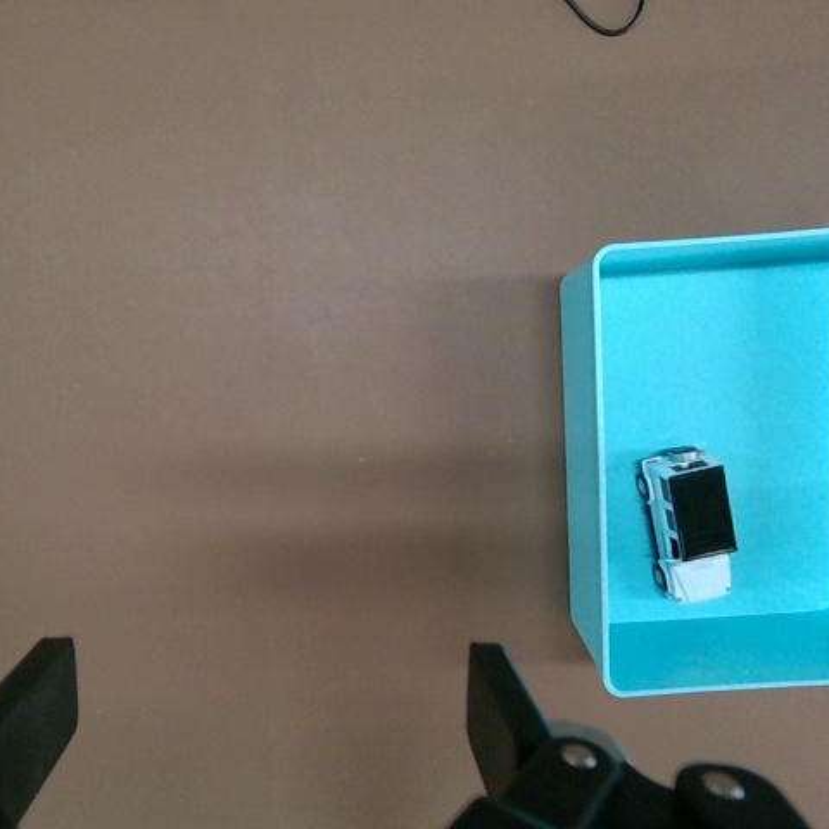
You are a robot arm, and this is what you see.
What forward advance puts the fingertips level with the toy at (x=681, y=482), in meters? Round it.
The toy at (x=681, y=482) is 0.34 meters ahead.
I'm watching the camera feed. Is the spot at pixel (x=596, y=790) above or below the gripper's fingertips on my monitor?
The spot at pixel (x=596, y=790) appears below the gripper's fingertips in the picture.
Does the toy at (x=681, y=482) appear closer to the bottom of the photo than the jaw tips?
No.
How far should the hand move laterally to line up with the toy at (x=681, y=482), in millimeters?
Approximately 286 millimeters to the right.
